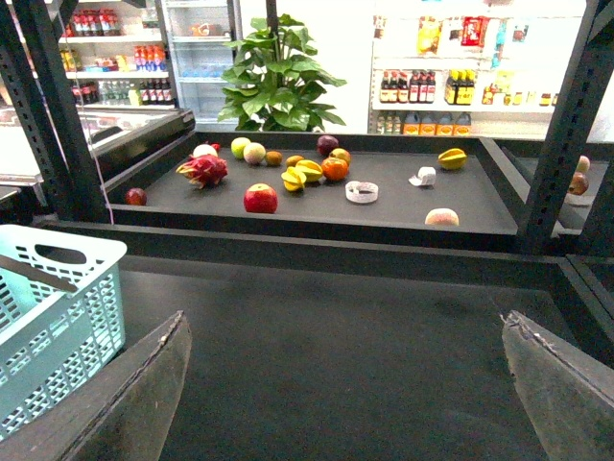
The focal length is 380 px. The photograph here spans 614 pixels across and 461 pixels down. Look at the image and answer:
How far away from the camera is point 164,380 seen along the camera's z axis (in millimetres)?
86

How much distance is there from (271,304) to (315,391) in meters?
0.21

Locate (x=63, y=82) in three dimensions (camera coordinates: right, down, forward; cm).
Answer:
(-52.0, -32.5, 80.5)

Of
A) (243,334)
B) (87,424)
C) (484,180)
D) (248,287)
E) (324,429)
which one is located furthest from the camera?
(484,180)

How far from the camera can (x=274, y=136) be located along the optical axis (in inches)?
61.96

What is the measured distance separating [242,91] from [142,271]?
1.72 m

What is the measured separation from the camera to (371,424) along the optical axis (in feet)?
1.77

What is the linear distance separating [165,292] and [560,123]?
79.5 centimetres

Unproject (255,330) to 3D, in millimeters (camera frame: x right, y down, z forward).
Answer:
(-95, 174, 694)

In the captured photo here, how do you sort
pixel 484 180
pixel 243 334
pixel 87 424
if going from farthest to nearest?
pixel 484 180 > pixel 243 334 > pixel 87 424

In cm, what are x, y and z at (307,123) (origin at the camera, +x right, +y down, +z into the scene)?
(-0.2, -66.4, 227.4)

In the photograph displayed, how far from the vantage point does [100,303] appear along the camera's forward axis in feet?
1.84

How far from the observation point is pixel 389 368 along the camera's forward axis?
619mm

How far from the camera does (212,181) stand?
125.4 centimetres

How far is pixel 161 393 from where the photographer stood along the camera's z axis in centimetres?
8.4

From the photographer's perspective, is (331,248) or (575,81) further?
(331,248)

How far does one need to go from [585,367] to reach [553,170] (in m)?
0.73

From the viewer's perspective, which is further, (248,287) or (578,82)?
(248,287)

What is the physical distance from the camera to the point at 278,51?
2.28m

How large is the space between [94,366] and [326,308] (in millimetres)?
403

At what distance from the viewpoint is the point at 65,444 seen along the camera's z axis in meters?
0.06

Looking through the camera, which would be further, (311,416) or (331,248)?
(331,248)

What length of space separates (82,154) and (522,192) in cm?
111.4
